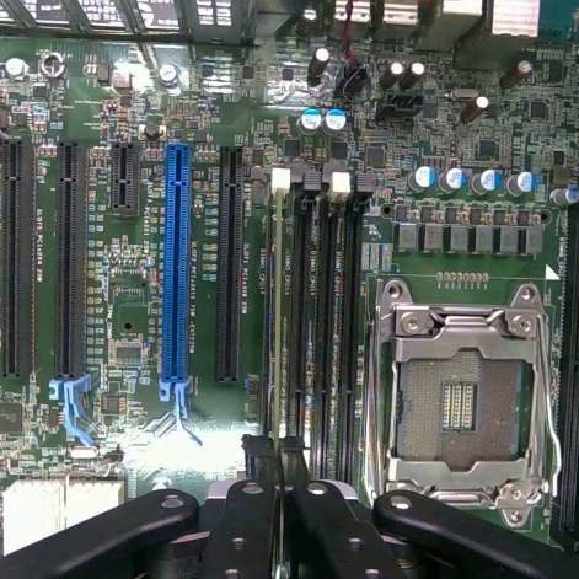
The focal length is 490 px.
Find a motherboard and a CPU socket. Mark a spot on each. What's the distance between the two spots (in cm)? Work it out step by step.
Motherboard: at (170, 251), depth ~ 18.8 cm
CPU socket: at (461, 395), depth ~ 19.9 cm
Gap across the image ~ 13.2 cm
Depth gap = 19.9 - 18.8 = 1.1 cm
Straight-line distance = sqrt(gap across the image**2 + depth gap**2) = sqrt(13.2**2 + 1.1**2) = 13.2 cm
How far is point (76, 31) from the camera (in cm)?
18.4
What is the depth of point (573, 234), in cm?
19.9
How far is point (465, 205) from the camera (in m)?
0.20
